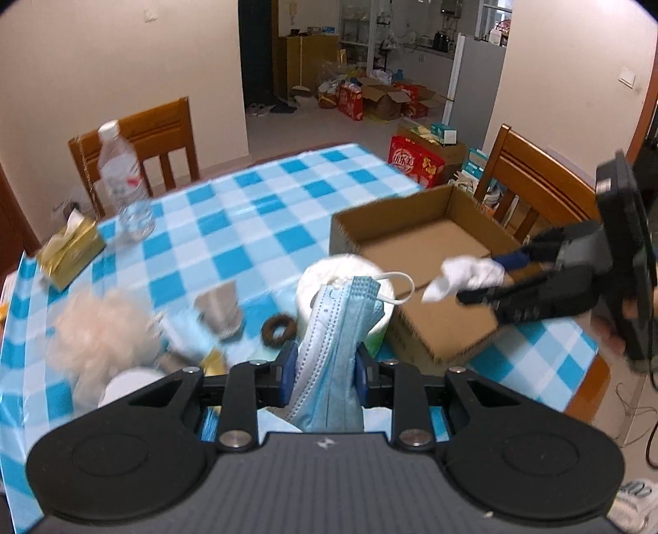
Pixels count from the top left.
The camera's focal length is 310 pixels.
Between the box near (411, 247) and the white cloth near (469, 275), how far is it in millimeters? Around 230 mm, point to point.
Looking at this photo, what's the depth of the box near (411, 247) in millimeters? Somewhere near 475 mm.
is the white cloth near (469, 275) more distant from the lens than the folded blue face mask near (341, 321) Yes.
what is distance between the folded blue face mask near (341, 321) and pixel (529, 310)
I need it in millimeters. They're about 139 mm apart.
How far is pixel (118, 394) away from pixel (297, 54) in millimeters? ~3858 mm
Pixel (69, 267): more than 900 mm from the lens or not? No.
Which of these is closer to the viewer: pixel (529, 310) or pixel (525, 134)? Pixel (529, 310) is in front.
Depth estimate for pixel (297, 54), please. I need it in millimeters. Approximately 2941 mm.
